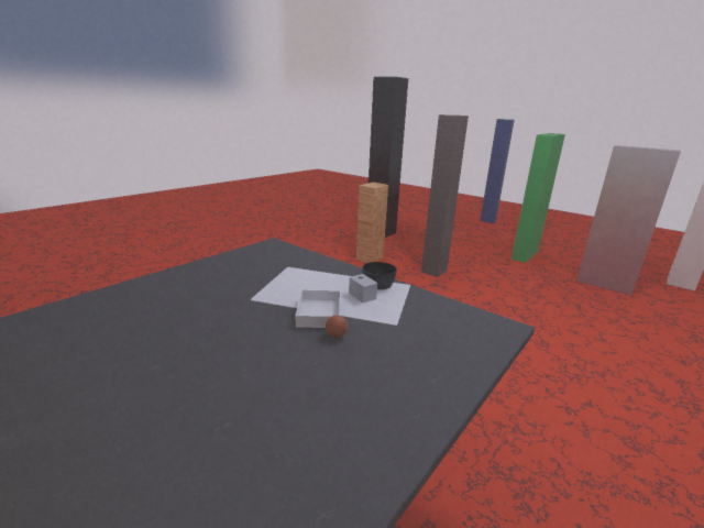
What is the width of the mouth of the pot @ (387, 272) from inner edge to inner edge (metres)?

0.11

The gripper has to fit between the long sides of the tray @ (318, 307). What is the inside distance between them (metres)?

0.11

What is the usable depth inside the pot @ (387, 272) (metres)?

0.05

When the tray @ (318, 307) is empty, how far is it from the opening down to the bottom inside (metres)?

0.03

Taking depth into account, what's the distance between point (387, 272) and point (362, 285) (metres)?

0.19

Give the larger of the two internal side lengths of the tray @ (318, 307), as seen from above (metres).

0.15

